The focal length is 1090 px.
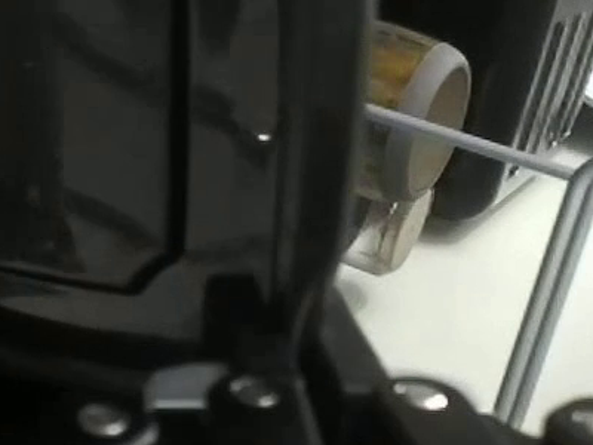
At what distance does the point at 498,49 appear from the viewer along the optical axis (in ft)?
3.191

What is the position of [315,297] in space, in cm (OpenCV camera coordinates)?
(0.2, 1.1, 15.8)

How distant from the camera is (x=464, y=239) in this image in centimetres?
106.2

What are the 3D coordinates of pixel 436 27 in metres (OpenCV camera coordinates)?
(0.118, -0.171, 0.992)

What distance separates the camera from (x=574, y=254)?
13.01 inches

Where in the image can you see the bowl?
[58, 21]

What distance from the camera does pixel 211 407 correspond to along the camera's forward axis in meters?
0.127

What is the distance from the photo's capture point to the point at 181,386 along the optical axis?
0.133 meters

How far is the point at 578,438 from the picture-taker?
128mm

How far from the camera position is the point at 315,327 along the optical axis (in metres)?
0.152

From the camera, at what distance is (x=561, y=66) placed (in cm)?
106.3
